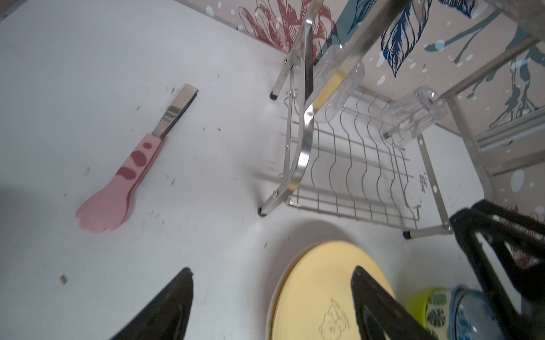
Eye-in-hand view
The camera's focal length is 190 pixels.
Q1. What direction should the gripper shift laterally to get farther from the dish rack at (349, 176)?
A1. left

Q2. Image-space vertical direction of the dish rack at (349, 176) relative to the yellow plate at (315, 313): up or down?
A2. up

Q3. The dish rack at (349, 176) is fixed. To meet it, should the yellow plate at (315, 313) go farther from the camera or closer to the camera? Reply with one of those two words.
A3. farther

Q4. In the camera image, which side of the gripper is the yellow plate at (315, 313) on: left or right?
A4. right

